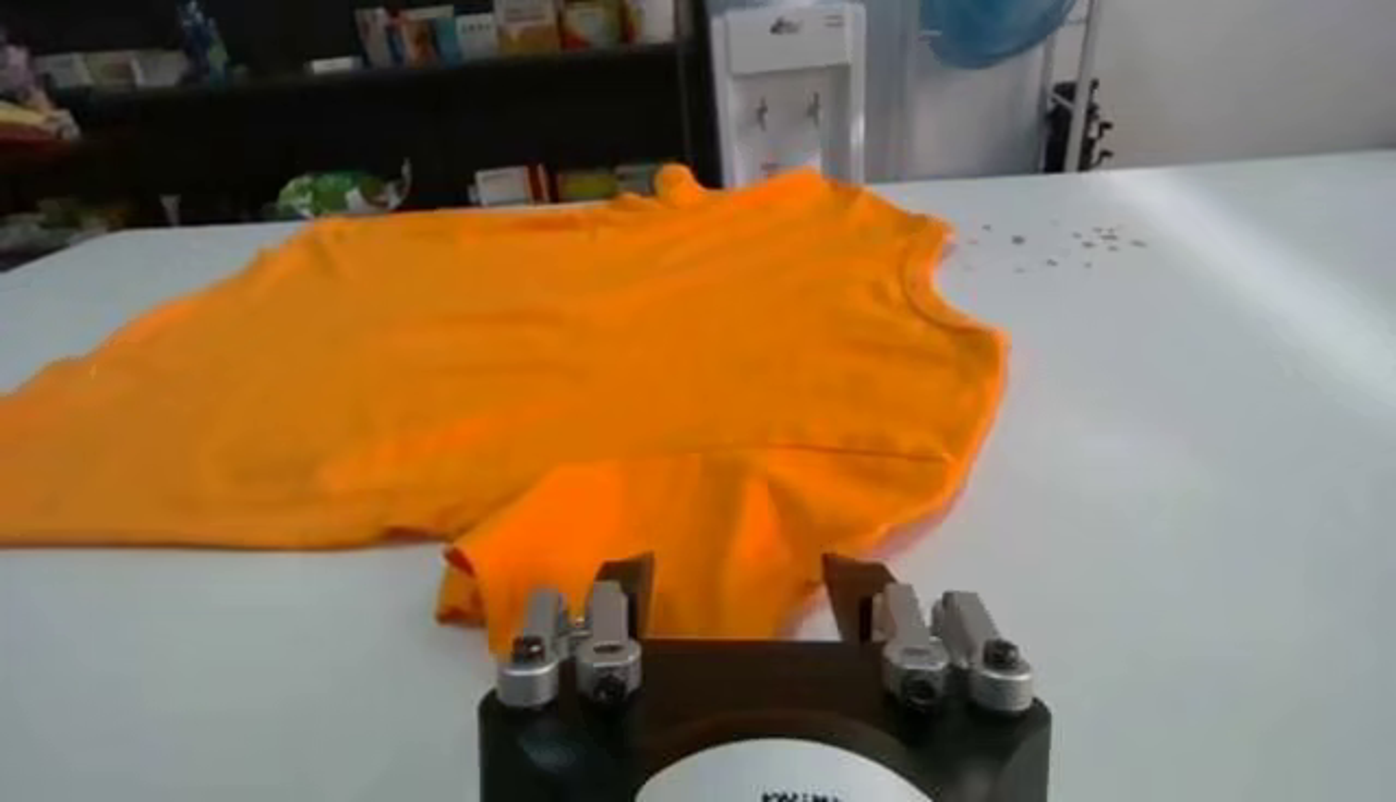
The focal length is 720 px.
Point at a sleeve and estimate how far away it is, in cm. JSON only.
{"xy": [738, 517], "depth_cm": 25.2}
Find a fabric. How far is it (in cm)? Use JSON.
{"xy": [677, 373], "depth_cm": 36.2}
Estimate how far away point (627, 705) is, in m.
0.14
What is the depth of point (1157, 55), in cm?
165.6
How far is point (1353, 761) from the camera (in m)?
0.17
